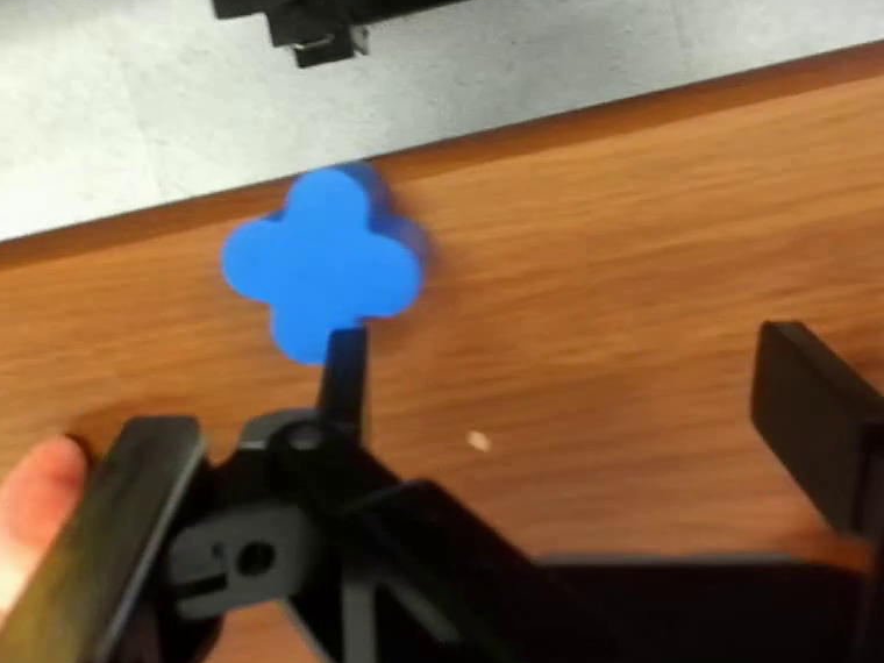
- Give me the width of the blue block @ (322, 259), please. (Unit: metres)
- 0.039 m
